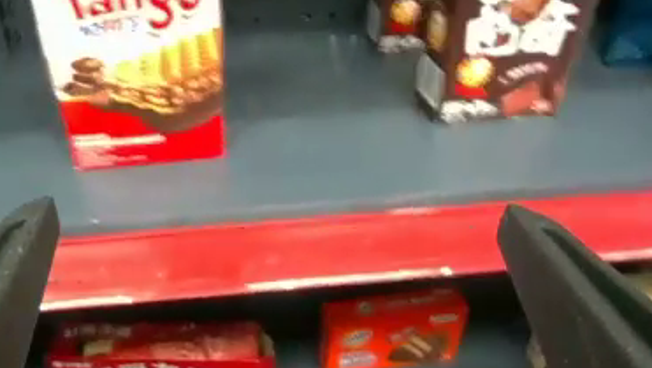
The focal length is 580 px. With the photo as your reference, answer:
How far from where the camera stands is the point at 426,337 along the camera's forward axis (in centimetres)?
73.6

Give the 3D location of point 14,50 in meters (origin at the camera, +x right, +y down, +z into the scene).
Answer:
(-0.287, -0.125, 0.510)

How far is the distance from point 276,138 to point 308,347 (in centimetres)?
43.6

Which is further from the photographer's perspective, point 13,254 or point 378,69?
point 378,69

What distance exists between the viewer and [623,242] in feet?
1.245

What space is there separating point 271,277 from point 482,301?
596mm

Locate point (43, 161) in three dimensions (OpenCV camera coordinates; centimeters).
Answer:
(-18.6, -1.6, 36.0)

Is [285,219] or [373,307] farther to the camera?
[373,307]

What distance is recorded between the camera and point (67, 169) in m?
0.353

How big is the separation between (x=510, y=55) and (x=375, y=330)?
399 millimetres

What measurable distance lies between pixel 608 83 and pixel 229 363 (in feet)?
1.425

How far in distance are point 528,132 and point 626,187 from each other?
0.072 meters

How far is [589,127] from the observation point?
43.6 centimetres

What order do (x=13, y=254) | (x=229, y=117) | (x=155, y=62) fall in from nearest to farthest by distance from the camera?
(x=13, y=254), (x=155, y=62), (x=229, y=117)

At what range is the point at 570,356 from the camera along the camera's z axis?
102 mm

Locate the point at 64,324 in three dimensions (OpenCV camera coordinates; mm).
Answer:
(-299, 161, 617)

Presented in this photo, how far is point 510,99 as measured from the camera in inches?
16.87

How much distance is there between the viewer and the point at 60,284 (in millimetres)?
299

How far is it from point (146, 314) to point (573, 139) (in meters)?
0.476

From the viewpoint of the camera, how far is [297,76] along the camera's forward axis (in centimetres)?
48.2

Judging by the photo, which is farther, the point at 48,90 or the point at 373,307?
the point at 373,307

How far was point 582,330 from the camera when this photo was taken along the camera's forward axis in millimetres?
99

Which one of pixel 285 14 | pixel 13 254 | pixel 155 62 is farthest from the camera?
pixel 285 14
